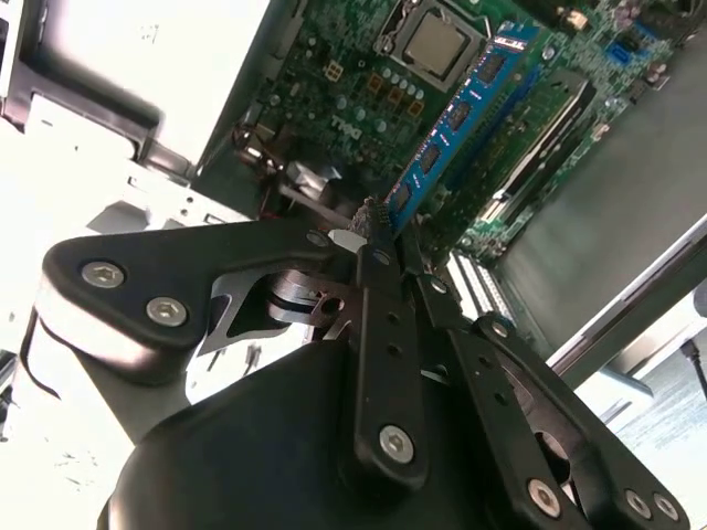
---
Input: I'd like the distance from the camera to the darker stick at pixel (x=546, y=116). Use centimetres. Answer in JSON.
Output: {"result_cm": 27.8}
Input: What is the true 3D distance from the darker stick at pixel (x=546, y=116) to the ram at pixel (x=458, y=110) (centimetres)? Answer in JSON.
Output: {"result_cm": 16.1}
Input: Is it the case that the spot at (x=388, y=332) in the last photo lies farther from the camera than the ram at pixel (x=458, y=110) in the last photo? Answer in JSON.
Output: {"result": false}
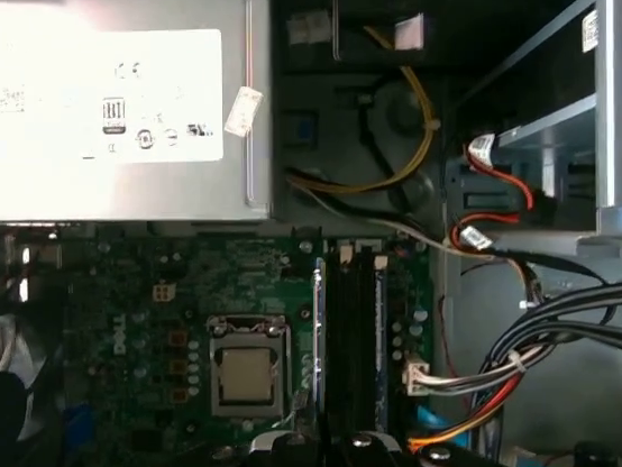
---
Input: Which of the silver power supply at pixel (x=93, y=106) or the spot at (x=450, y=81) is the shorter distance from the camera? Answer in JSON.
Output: {"result": "silver power supply at pixel (x=93, y=106)"}
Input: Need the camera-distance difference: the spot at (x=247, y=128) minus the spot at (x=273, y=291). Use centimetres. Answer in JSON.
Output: {"result_cm": -14.2}
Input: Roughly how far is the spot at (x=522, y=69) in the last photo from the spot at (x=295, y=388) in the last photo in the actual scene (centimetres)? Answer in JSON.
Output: {"result_cm": 22.0}
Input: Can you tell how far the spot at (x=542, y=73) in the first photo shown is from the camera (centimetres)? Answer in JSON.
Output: {"result_cm": 32.2}
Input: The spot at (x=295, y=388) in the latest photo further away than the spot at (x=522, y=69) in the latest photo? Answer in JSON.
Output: {"result": true}
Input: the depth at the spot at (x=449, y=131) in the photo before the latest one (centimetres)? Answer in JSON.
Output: {"result_cm": 15.0}
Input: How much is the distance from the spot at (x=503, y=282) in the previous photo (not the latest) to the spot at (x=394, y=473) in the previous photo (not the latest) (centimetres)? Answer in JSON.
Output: {"result_cm": 34.9}
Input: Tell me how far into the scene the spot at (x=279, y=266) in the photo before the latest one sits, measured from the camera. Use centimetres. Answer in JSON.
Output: {"result_cm": 10.6}
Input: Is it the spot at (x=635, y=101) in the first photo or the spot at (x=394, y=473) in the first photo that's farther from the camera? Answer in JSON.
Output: {"result": "spot at (x=635, y=101) in the first photo"}
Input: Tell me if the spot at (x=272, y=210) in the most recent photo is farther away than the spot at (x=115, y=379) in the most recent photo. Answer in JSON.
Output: {"result": false}
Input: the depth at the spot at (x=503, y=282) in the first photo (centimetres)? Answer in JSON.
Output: {"result_cm": 38.5}
